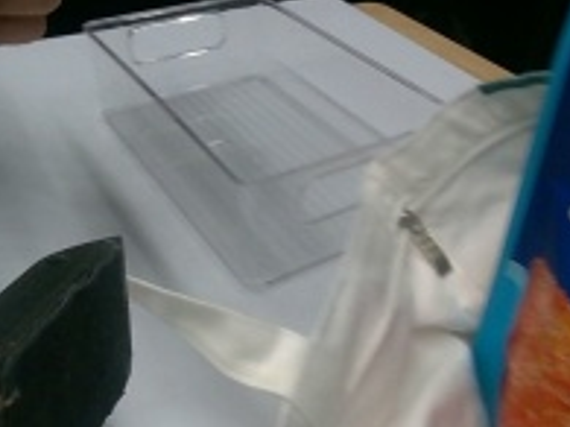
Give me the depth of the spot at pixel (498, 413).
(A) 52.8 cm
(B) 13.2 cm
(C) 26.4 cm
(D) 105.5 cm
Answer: C
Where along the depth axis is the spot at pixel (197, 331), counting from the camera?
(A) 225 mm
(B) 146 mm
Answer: A
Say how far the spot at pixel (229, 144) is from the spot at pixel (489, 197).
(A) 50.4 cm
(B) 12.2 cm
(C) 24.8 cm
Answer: C
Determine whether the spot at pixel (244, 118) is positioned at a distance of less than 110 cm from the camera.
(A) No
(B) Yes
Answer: B
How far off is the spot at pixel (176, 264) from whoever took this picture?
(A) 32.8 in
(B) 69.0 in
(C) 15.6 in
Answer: C
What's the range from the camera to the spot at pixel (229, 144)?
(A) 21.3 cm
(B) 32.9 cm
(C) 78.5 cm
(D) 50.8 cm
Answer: D
